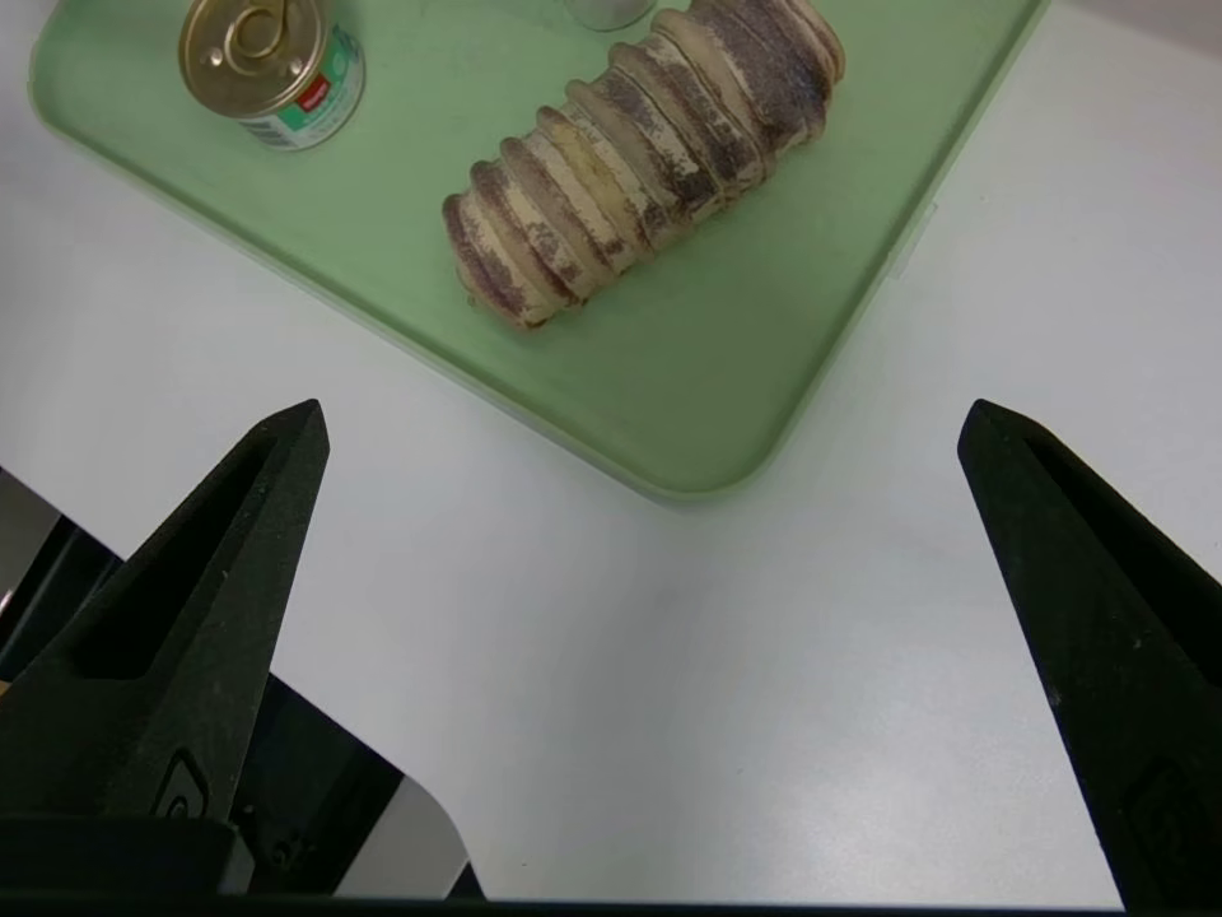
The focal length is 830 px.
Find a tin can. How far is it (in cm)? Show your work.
Location: (271, 61)
Endpoints: (182, 75), (364, 75)
Size in the image = 364 - 182 = 182 px
Physical size ~ 7.1 cm
Depth = focal length * physical size / size in the image = 830 * 7.1 / 182 = 32.4 cm
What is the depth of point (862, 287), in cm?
29.6
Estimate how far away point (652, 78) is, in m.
0.275
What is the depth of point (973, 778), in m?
0.275
